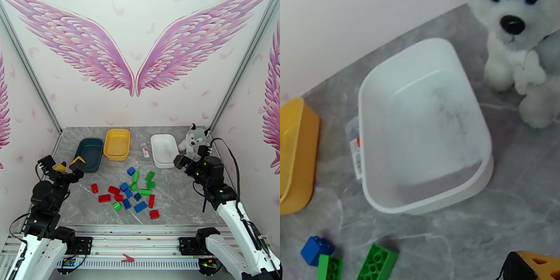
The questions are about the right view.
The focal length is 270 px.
<question>How far do the fingertips need to slide left or right to match up with the grey-and-white plush husky near (533, 41)?</question>
<answer>12.1cm right</answer>
<question>Please say if the blue brick near (315, 249) is on the left or right of the tool.</question>
<answer>left</answer>
<question>Is the grey-and-white plush husky near (533, 41) still farther away than 10cm along the line the tool tip is pointing?</question>
<answer>yes</answer>
<question>How much do I need to move up or down, in my own frame, to center the gripper on the grey-and-white plush husky near (533, 41)?</question>
<answer>7.2cm up</answer>
